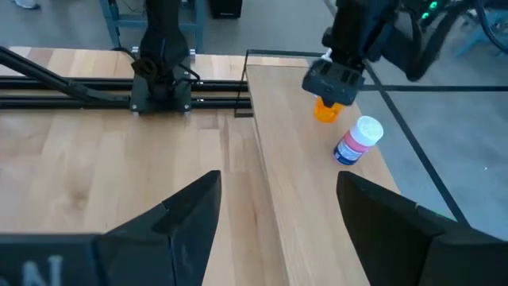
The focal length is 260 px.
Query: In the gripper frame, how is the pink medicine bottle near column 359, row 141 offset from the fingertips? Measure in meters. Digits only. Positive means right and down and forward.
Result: 0.132, 0.066, 0.225
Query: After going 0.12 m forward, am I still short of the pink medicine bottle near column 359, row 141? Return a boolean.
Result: true
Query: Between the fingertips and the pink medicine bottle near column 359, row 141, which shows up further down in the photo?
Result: the fingertips
